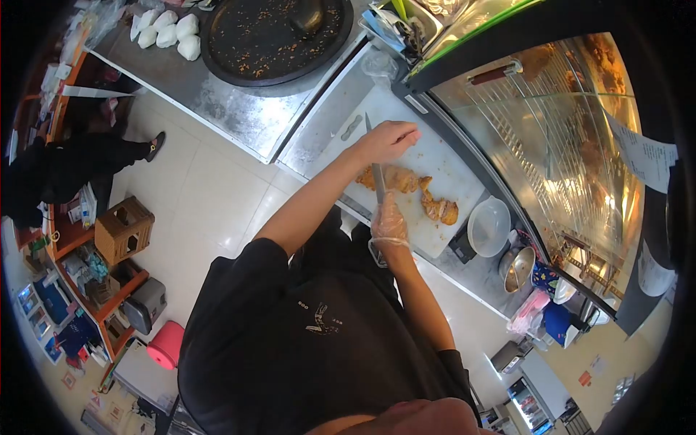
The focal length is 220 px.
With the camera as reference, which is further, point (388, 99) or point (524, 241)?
point (524, 241)

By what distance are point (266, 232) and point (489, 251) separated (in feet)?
2.122

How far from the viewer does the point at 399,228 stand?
450 mm

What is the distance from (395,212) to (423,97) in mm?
254

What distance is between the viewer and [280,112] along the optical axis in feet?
1.613

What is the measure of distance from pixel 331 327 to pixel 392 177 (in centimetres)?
38.7

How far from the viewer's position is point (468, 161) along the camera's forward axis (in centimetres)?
53.9

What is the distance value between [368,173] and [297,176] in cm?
17.7

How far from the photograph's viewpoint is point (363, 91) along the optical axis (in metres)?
0.500

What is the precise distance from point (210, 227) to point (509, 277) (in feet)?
5.453

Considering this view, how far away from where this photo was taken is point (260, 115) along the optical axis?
48.9 cm

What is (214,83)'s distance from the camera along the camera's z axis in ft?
1.457

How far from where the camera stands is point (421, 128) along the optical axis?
20.64 inches

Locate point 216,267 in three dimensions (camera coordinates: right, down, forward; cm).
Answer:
(-21.1, 8.5, 32.2)

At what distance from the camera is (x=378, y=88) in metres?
0.478

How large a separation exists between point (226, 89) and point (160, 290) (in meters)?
2.031

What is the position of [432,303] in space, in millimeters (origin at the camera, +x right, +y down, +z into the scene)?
(175, 172, 391)

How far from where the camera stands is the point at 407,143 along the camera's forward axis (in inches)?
15.56

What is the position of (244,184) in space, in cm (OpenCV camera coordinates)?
(-62.6, -20.1, 132.4)
